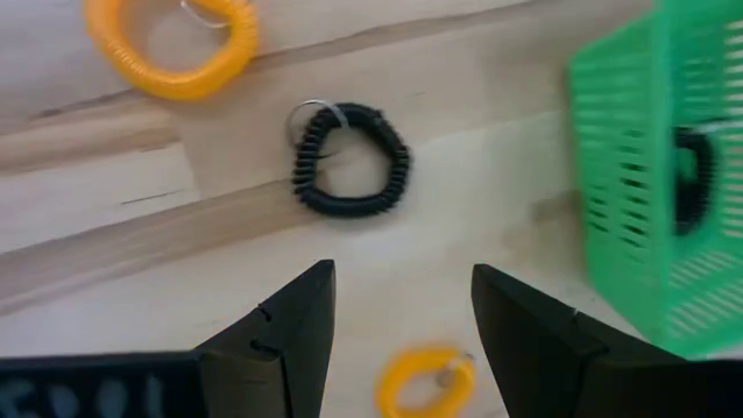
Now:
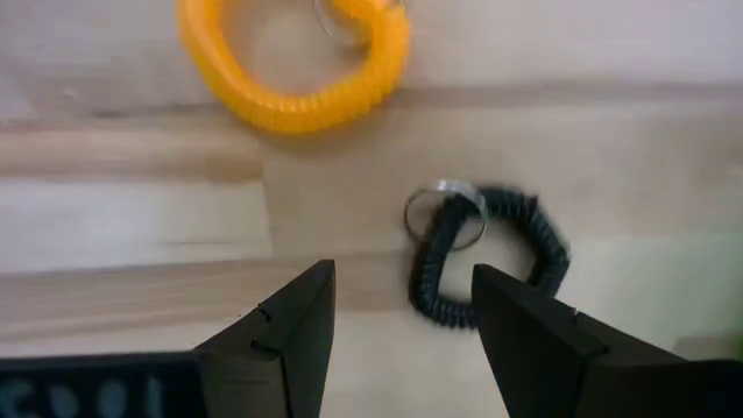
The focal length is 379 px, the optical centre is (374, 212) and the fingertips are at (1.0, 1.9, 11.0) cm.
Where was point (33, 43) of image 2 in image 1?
out of view
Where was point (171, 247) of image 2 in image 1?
[125, 206]
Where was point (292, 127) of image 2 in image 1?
[190, 94]
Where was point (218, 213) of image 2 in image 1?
[152, 174]
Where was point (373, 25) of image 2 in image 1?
[227, 10]
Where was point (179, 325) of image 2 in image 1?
[146, 270]
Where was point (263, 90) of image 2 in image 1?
[163, 71]
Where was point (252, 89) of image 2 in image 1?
[153, 71]
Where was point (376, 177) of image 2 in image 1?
[261, 120]
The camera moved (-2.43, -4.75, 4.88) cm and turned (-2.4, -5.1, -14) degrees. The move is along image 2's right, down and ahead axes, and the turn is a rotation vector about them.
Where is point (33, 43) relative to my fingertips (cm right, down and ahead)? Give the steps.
In image 1: out of view, so can't triangulate
Depth ≈ 10.8 cm
Right of the camera ≈ -9.9 cm
Down from the camera ≈ -4.9 cm
From the fingertips = (right, down, depth) - fingertips = (-9.9, -4.9, 10.8) - (1.0, 1.9, 11.0) = (-10.9, -6.8, -0.2) cm
Would the fingertips close on that exact spot? no
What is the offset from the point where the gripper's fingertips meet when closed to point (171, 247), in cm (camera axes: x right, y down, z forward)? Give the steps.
In image 1: (125, 206)
Lens distortion: small
Corrected for the turn = (125, 206) rotated by (2.4, 5.1, 14) degrees = (180, 138)
Shift in y = 138 - 247 = -109 px
Pixels from centre = 138 - 212 = -74 px
Depth = (focal length * move down - pixels from centre * move ahead) / shift = (379 * (-4.75) - (-74) * 4.88) / (-109) = (-1800.25 - (-361.12)) / (-109) = -1439.13 / (-109) = 13.2 cm
Right of the camera = (x - centre x) * depth / focal length = (171 - 374) * 13.2 / 379 = -7.1 cm
Down from the camera = (y - centre y) * depth / focal length = (247 - 212) * 13.2 / 379 = 1.2 cm
From the fingertips = (right, down, depth) - fingertips = (-7.1, 1.2, 13.2) - (1.0, 1.9, 11.0) = (-8.1, -0.7, 2.2) cm
Would the fingertips close on that exact spot? no
